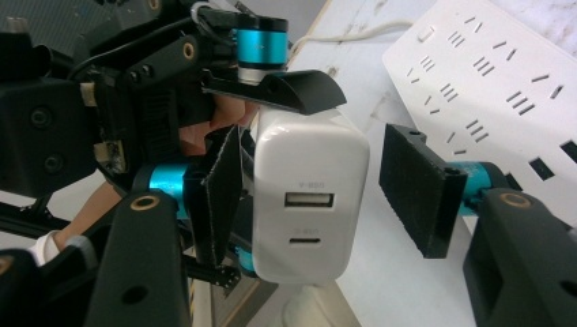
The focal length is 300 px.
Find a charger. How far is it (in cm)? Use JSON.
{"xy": [310, 153], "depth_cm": 6.9}
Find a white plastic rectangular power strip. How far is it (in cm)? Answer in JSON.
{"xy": [483, 78], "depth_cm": 19.0}
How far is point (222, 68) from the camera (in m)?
0.095
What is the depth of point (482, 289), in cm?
7.0
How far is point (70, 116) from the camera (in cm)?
11.9
